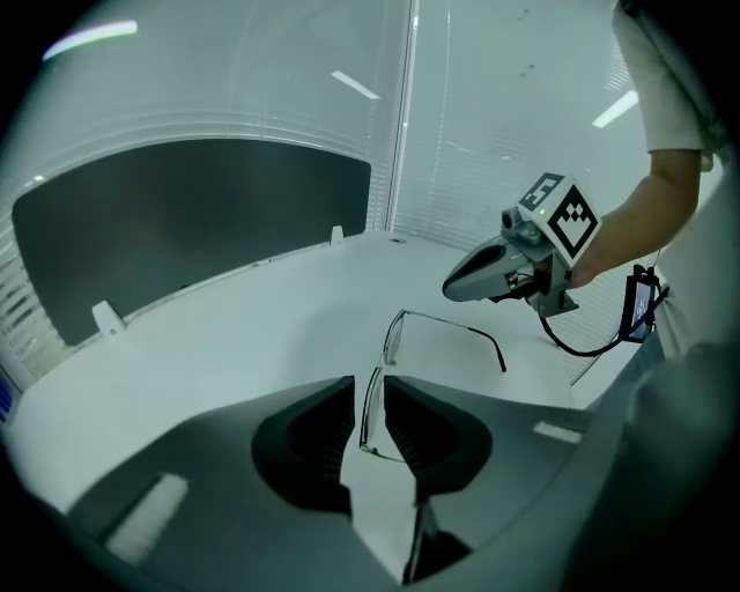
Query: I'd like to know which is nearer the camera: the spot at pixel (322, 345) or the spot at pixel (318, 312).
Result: The spot at pixel (322, 345)
